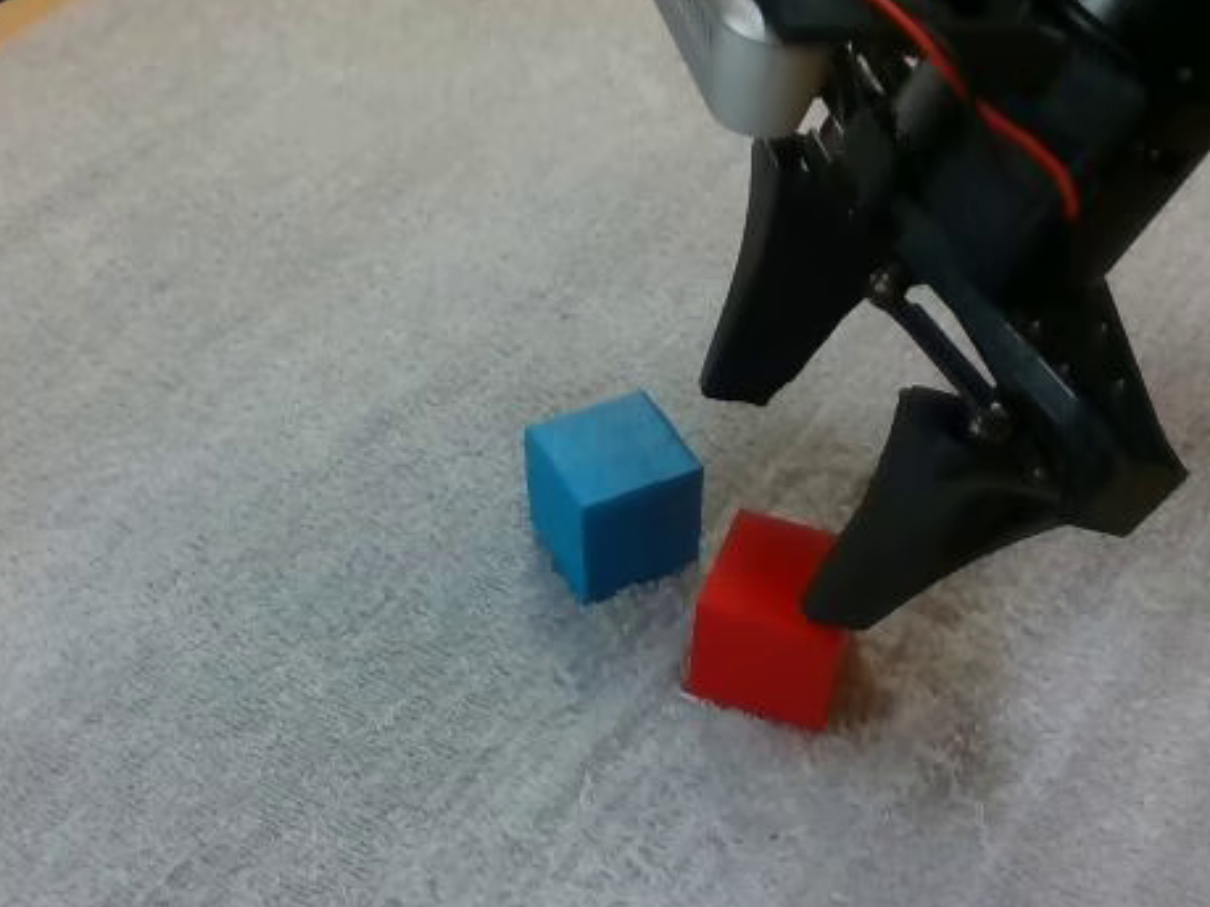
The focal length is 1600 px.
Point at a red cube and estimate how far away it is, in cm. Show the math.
Pixel: (771, 623)
Endpoints: (749, 712), (801, 527)
Size in the image = sqrt((801 - 749)**2 + (712 - 527)**2) = 192 px
Physical size ~ 5.1 cm
Depth = focal length * physical size / size in the image = 1600 * 5.1 / 192 = 42.5 cm
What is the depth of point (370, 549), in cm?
47.6
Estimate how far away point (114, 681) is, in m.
0.447
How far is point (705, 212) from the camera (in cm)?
60.0
